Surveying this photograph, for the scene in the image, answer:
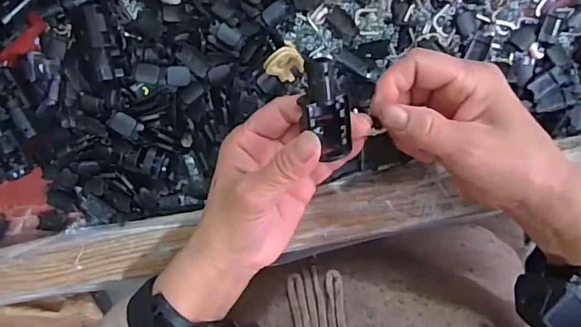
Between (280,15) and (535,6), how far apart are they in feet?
0.579

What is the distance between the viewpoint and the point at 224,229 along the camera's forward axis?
252 millimetres

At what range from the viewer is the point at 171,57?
305mm

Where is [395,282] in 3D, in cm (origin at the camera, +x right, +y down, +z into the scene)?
(7.9, 9.0, 35.1)

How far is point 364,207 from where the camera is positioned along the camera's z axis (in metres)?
0.335

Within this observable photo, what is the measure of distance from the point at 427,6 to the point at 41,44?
27.9 centimetres

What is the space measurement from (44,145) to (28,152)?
1.2cm

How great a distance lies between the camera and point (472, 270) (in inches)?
16.27

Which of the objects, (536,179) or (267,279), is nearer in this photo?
(536,179)

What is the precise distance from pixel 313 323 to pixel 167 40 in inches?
8.99

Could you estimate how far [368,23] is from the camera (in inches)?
12.67

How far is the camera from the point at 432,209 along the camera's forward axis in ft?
1.106

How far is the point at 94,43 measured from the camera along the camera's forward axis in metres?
0.289

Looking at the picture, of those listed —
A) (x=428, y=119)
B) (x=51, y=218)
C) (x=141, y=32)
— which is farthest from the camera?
(x=51, y=218)

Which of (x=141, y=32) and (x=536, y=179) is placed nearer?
(x=536, y=179)

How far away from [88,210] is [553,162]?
0.301m

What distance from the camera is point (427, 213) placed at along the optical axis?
13.27 inches

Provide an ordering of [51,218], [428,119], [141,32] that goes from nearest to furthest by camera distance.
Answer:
1. [428,119]
2. [141,32]
3. [51,218]

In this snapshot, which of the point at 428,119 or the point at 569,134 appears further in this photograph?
the point at 569,134

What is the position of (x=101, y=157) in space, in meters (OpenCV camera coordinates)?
(-0.142, -0.004, 0.329)

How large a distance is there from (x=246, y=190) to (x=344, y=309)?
0.146 metres

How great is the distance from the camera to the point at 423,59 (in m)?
0.256

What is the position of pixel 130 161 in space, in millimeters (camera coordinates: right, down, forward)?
(-116, -1, 318)
